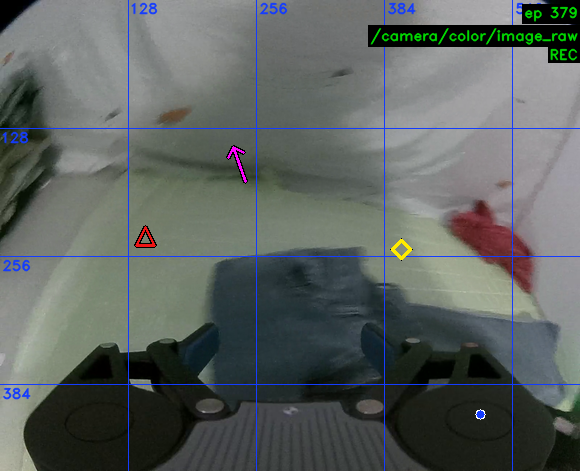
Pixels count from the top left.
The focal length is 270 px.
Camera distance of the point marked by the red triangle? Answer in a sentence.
By my estimate, the point marked by the red triangle is 35.6cm from the camera.
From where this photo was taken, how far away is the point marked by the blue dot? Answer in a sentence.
The depth at the point marked by the blue dot is 4.6cm.
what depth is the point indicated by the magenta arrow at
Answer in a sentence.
Along the camera's viewing axis, the point indicated by the magenta arrow is 45.9cm out.
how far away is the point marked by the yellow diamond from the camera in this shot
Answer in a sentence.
By my estimate, the point marked by the yellow diamond is 49.3cm from the camera.
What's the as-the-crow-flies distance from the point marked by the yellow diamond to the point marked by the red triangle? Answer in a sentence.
The vector from the point marked by the yellow diamond to the point marked by the red triangle has a length of 45.0cm.
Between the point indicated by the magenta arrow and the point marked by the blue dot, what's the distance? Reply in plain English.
Straight-line distance, the point indicated by the magenta arrow to the point marked by the blue dot: 50.5cm.
